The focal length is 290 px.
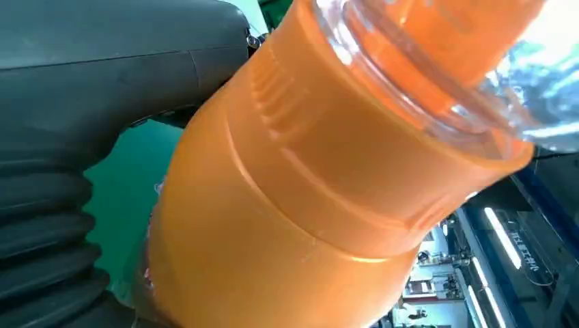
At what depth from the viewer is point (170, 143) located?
1.806 ft

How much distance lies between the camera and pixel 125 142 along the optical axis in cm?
45.1

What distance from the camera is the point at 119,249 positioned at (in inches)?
16.02
